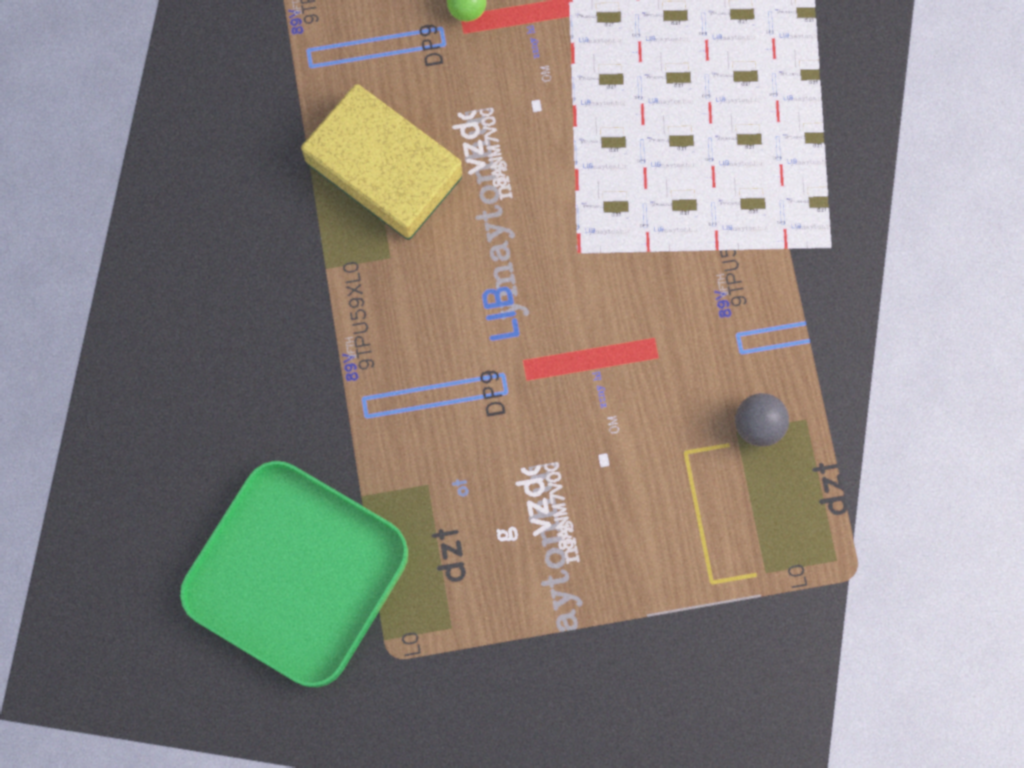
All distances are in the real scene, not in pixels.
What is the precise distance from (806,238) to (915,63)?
2.999 feet

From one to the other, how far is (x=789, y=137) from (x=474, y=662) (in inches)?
20.10

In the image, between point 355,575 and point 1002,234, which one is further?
point 1002,234

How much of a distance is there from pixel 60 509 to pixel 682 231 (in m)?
0.555

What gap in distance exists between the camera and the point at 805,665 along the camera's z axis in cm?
139.1

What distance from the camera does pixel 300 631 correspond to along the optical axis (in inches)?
54.96

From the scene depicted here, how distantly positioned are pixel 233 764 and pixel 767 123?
1.044 meters

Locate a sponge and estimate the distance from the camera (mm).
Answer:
(382, 162), 1452 mm

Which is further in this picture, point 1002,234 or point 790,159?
point 1002,234

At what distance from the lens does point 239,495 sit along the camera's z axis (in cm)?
140.7

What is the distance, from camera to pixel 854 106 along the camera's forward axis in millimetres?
1501

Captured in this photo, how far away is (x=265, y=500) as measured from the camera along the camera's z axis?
1421mm

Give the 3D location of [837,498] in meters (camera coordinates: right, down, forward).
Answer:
(0.261, 0.092, 1.422)

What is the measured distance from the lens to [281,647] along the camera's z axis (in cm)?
139.3

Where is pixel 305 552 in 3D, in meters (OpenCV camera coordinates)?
(-0.164, 0.134, 1.411)

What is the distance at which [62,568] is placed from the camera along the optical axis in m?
1.412

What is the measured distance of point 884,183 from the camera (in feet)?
4.872

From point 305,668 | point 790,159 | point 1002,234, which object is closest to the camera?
point 305,668
